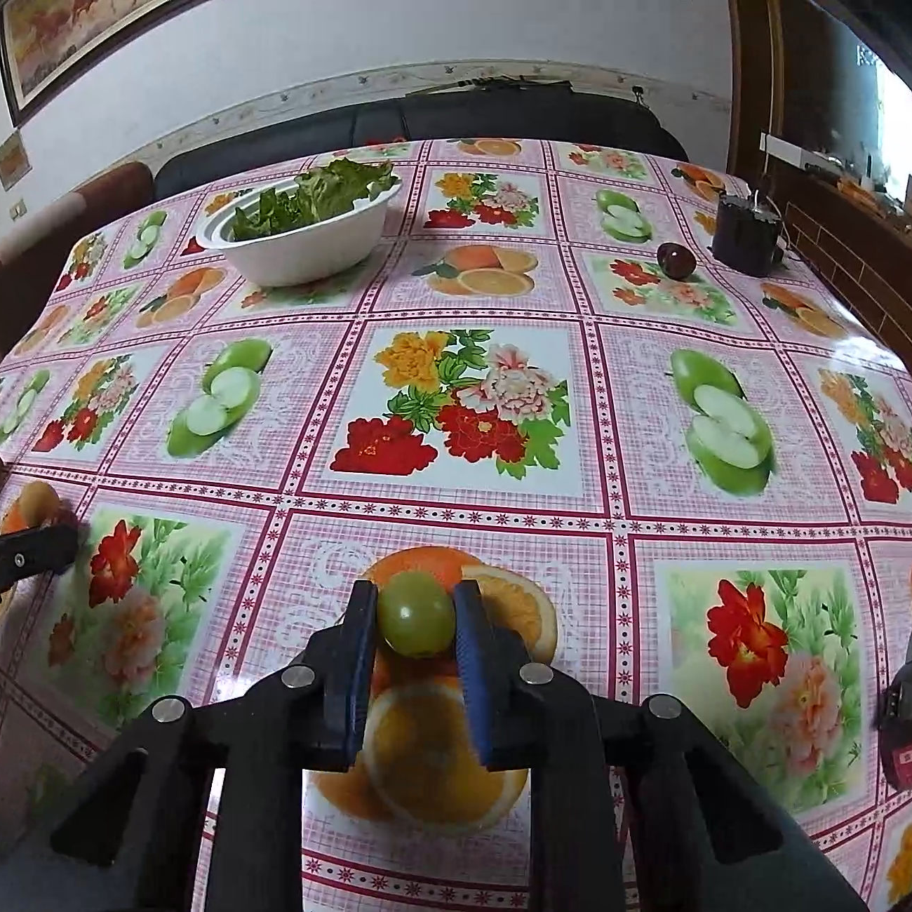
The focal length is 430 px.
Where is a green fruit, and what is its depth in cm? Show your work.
Location: (414, 606)
Edges: (416, 570), (416, 657)
Apparent size = 657 − 570 = 87 px
True size ≈ 2.4 cm
Depth = focal length × true size / apparent size = 430 × 2.4 / 87 = 11.9 cm
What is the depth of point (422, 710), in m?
0.110
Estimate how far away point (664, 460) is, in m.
0.149
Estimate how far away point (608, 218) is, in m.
0.288
